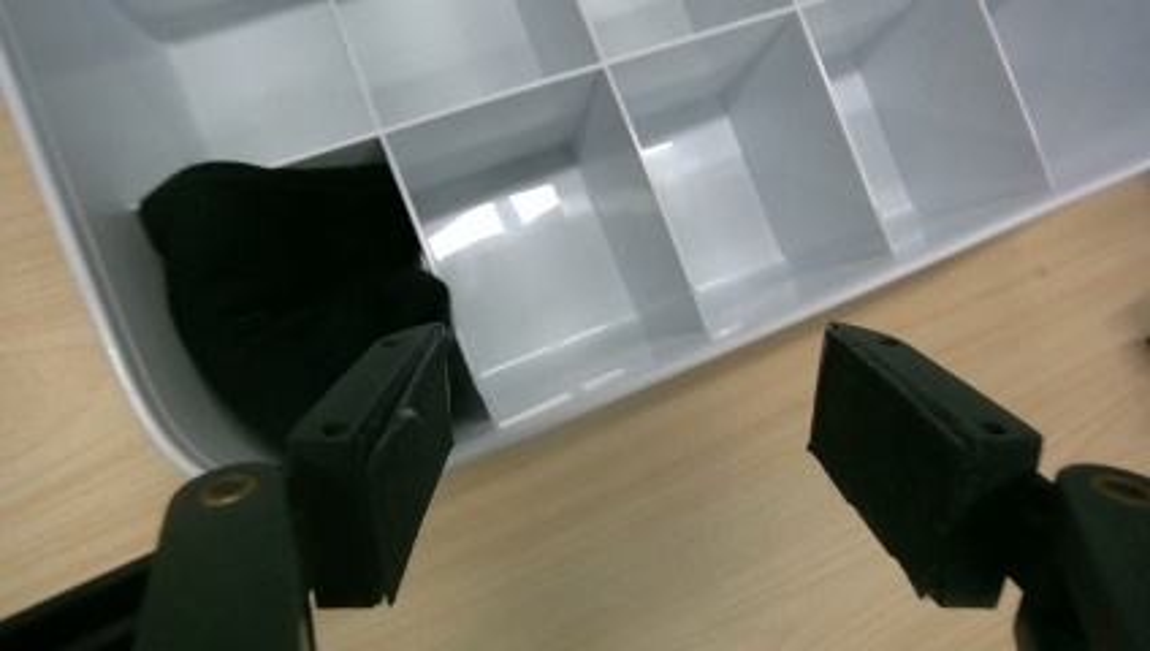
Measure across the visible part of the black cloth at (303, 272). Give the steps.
True size ≈ 6.2 cm
Opposite edges: (181, 331), (408, 222)
Size in pixels = √((408 − 181)² + (331 − 222)²) = 252 px
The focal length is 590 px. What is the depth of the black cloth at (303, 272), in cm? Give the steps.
Distance = focal length × true size / size in pixels = 590 × 6.2 / 252 = 14.5 cm
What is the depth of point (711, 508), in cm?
21.3
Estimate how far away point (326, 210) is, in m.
0.149
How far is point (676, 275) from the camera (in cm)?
16.1
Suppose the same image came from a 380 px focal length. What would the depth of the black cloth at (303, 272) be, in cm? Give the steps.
Distance = focal length × true size / size in pixels = 380 × 6.2 / 252 = 9.3 cm
